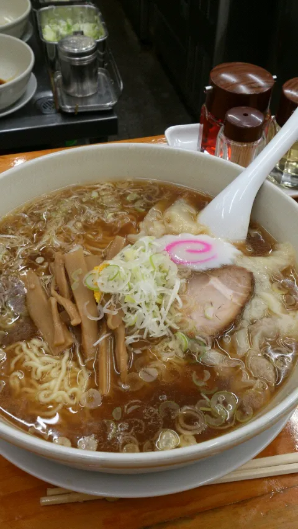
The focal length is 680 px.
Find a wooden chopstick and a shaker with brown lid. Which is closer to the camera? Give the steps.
Wooden chopstick: at (67, 497), depth ~ 47.6 cm
Shaker with brown lid: at (232, 96), depth ~ 65.1 cm
Comparison: 47.6 < 65.1
Closer: wooden chopstick
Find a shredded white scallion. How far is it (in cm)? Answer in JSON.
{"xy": [142, 288], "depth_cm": 53.1}
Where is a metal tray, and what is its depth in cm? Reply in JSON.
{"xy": [76, 17], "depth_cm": 111.4}
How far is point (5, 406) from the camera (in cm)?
50.2
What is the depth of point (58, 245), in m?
0.61
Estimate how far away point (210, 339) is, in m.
0.53
